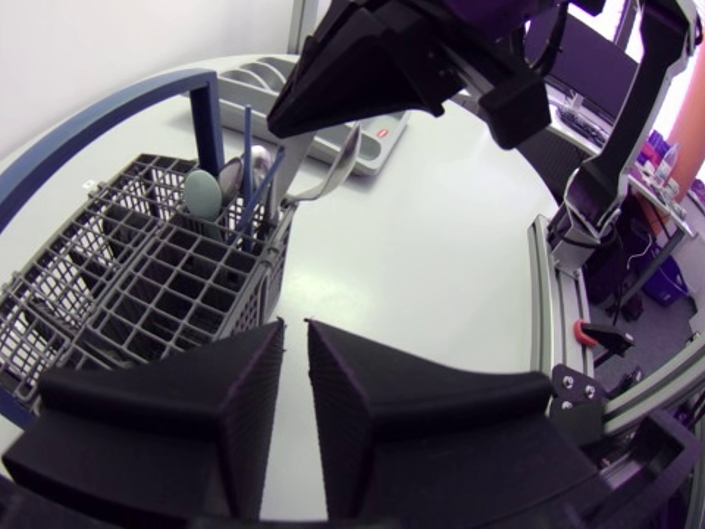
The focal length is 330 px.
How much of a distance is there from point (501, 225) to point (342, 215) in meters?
0.264

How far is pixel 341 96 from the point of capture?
0.418 feet

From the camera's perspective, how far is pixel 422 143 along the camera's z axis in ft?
1.998

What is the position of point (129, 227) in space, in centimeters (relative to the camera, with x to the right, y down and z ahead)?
(-14.3, -2.3, 18.0)

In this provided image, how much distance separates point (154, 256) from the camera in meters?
0.171

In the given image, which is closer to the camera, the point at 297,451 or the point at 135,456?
the point at 135,456

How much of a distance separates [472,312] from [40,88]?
80.8cm

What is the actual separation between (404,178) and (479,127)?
16.39 inches

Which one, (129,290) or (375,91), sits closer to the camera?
(375,91)

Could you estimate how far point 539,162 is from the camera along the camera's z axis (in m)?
2.117

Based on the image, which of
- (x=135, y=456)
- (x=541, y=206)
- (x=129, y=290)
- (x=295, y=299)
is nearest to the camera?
(x=135, y=456)

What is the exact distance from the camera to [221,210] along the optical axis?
20.7 cm

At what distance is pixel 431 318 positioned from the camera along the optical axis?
34.9 cm

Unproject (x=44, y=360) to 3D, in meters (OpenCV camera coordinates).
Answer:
(-0.154, 0.055, 0.111)

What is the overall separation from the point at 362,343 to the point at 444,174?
525 millimetres

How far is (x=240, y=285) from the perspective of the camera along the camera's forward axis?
18.2cm

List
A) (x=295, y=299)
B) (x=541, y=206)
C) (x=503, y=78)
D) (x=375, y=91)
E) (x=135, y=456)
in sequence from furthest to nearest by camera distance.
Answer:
(x=541, y=206) → (x=295, y=299) → (x=375, y=91) → (x=503, y=78) → (x=135, y=456)

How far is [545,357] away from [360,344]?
1.080ft

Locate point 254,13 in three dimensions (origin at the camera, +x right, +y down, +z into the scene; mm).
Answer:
(-296, -852, 861)

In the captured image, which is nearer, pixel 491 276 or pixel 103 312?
pixel 103 312

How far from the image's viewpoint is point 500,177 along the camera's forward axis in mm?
607

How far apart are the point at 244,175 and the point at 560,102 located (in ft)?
6.843

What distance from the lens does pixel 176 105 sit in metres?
0.518
